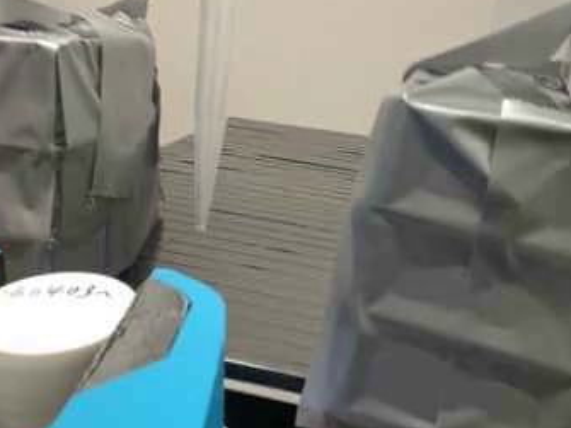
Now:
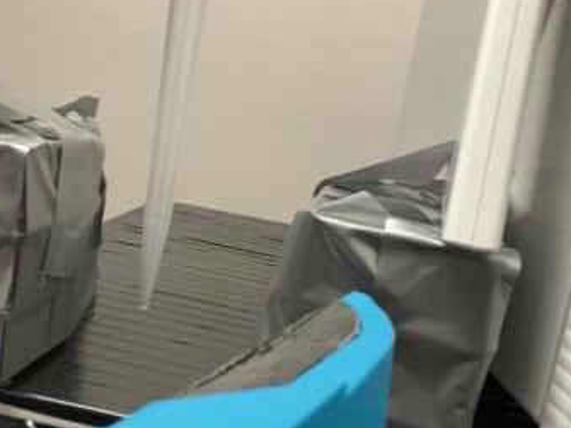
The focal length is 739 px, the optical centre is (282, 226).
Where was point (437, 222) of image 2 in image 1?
[566, 106]
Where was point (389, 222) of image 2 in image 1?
[506, 105]
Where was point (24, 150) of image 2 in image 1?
[54, 48]
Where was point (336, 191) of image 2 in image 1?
[430, 76]
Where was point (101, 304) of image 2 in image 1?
[166, 228]
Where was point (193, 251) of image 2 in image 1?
[261, 168]
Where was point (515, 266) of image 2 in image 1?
out of view
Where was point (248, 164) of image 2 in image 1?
[321, 73]
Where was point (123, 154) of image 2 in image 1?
[188, 70]
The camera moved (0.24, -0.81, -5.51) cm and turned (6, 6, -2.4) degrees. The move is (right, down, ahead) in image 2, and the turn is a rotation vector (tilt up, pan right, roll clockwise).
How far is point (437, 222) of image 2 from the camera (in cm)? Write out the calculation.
Match in image 1: (566, 106)
Lens distortion: small
Without the rotation = (566, 106) rotated by (-6, -6, 2.4) degrees = (481, 197)
Disparity in x = 481 - 437 = 44 px
Pixels from centre = 481 - 282 = 199 px
Depth = (focal length * move right - pixels from centre * move ahead) / disparity = (739 * 0.24 - 199 * (-5.51)) / 44 = (177.36 - (-1096.49)) / 44 = 1273.85 / 44 = 29.0 cm
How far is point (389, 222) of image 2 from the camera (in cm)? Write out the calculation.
Match in image 1: (506, 105)
Lens distortion: small
Without the rotation = (506, 105) rotated by (-6, -6, 2.4) degrees = (425, 193)
Disparity in x = 425 - 389 = 36 px
Pixels from centre = 425 - 282 = 143 px
Depth = (focal length * move right - pixels from centre * move ahead) / disparity = (739 * 0.24 - 143 * (-5.51)) / 36 = (177.36 - (-787.93)) / 36 = 965.29 / 36 = 26.8 cm
